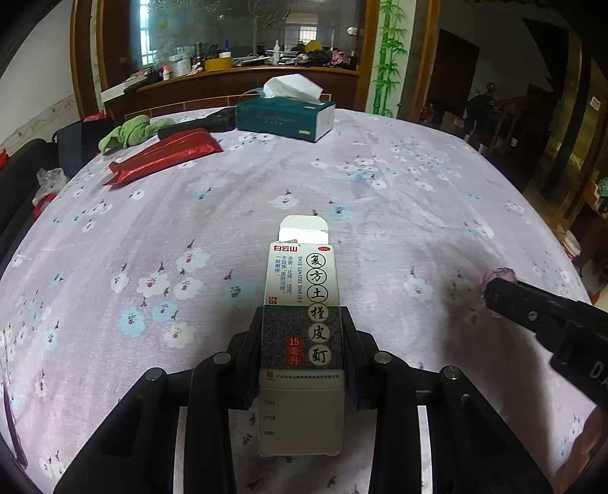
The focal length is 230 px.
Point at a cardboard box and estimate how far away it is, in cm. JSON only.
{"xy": [300, 400], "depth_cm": 7.7}
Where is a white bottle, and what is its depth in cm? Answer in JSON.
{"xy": [275, 62], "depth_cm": 67.7}
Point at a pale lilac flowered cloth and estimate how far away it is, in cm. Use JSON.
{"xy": [142, 275], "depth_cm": 15.1}
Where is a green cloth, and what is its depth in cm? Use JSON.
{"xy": [138, 129], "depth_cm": 31.4}
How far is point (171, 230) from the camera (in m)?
0.18
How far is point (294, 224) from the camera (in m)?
0.16
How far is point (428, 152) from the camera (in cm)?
35.5
